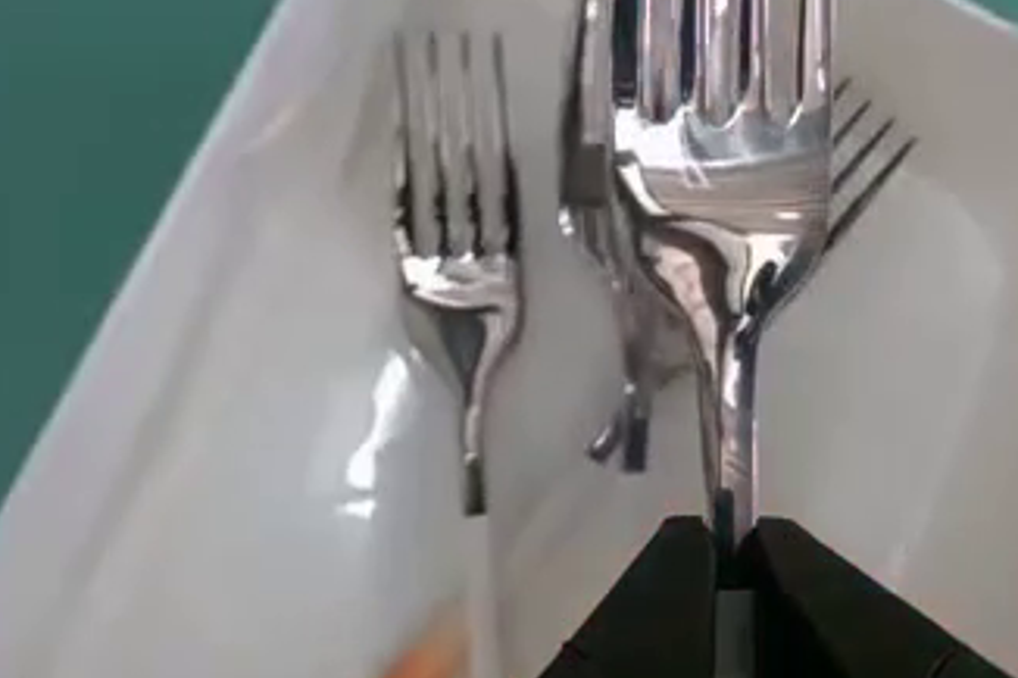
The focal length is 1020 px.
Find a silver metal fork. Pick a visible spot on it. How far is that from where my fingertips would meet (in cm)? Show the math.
Where the fingertips would meet: at (753, 574), depth ≈ 10.9 cm
Silver metal fork: at (726, 126), depth ≈ 10.1 cm
Forward = object depth - fingertip depth = 10.1 - 10.9 = -0.8 cm
Right of the fingertips ≈ -0.3 cm
Down from the fingertips ≈ -4.6 cm
Total distance = sqrt(forward^2 + right^2 + down^2) = sqrt((-0.8)^2 + (-0.3)^2 + (-4.6)^2) = 4.7 cm
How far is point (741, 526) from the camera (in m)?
0.104
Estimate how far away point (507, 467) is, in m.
0.179
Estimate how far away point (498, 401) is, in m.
0.180
